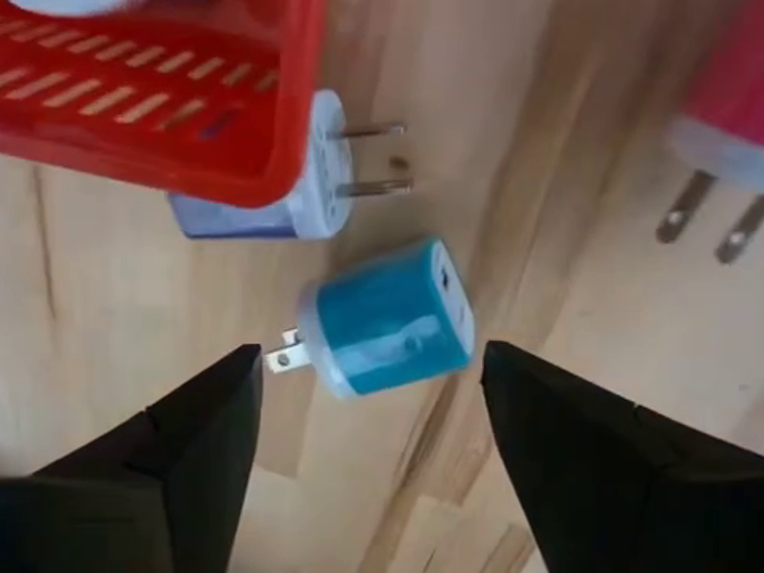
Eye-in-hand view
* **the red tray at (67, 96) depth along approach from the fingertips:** 0.012 m
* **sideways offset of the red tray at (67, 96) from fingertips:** 0.063 m to the left
